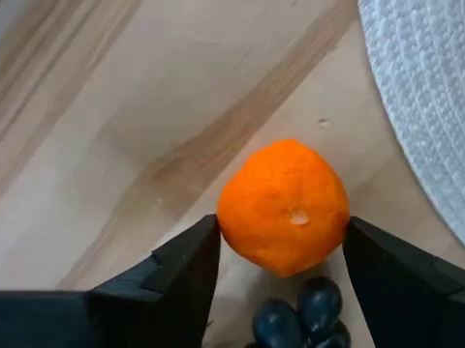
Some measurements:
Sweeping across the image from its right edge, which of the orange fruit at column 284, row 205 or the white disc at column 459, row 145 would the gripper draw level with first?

the white disc

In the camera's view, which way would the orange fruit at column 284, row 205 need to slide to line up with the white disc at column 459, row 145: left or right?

right

